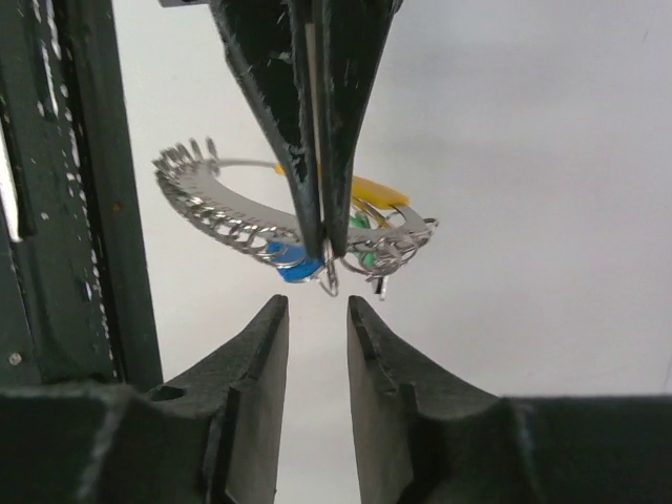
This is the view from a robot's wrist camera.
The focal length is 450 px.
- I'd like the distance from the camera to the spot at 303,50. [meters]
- 0.103 m or so.
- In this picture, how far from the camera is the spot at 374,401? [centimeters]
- 7.9 cm.
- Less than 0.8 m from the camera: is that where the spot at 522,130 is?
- Yep
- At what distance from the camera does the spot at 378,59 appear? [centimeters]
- The spot at 378,59 sits about 10.7 cm away.
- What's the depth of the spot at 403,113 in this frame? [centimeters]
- The camera is 42.7 cm from the spot at 403,113.
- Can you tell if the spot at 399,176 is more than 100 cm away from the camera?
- Nope
